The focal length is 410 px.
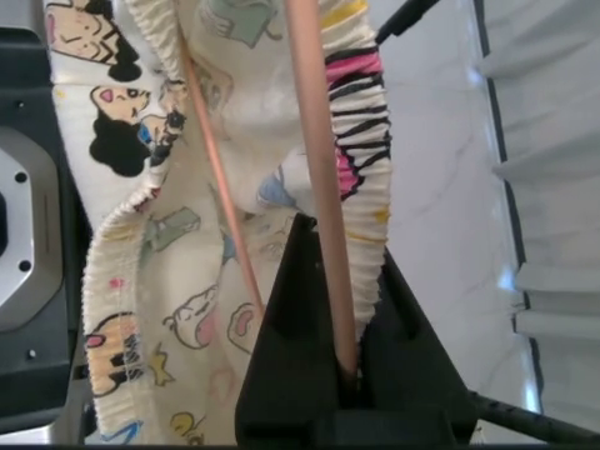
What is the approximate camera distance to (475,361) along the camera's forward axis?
1.314 m

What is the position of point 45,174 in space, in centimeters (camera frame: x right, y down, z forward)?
(-18.3, -3.6, 28.9)

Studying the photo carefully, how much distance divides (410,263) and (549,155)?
0.553 meters

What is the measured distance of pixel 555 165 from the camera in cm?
129.2

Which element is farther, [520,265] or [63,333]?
[520,265]

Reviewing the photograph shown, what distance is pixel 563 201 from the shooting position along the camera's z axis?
1.295 meters

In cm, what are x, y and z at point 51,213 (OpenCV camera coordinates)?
(-17.8, -0.9, 28.9)

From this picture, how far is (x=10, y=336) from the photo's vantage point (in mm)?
283

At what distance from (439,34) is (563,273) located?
2.977 feet

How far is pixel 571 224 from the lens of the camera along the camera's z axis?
1.272 m

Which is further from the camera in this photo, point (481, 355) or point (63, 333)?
point (481, 355)

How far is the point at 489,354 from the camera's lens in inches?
52.61

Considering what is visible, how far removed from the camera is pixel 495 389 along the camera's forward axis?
1.328 metres

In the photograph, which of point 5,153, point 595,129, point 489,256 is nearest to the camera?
point 5,153

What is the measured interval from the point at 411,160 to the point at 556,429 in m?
0.923

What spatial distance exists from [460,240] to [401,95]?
518 mm

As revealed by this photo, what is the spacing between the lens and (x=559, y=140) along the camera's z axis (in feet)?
4.174

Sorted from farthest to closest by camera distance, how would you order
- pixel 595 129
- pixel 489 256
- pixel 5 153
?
pixel 489 256
pixel 595 129
pixel 5 153

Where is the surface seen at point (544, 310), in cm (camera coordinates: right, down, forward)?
(79.4, 27.8, 133.0)

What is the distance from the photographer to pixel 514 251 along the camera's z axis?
143.1 cm

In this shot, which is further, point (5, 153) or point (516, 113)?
point (516, 113)

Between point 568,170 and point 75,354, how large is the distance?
4.651 ft

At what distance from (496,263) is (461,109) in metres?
0.548
